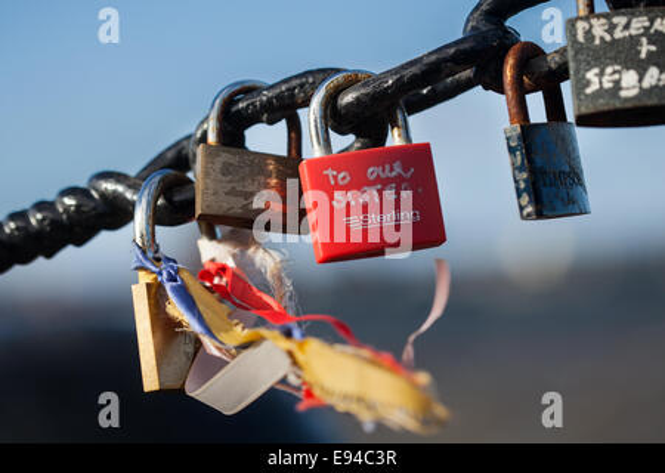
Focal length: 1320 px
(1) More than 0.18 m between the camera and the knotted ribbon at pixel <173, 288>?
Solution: Yes.
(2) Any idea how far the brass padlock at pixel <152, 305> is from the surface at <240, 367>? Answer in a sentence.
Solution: The Euclidean distance from the brass padlock at pixel <152, 305> to the surface at <240, 367> measures 0.089 m.
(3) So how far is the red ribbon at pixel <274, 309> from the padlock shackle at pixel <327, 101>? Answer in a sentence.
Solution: The vector from the red ribbon at pixel <274, 309> to the padlock shackle at pixel <327, 101> has a length of 0.067 m.
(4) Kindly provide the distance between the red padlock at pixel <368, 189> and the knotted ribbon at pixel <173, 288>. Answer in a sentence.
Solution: Measured point to point, the red padlock at pixel <368, 189> and the knotted ribbon at pixel <173, 288> are 0.070 m apart.
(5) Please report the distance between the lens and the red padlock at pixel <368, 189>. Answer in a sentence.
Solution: The camera sees the red padlock at pixel <368, 189> at a depth of 0.396 m.
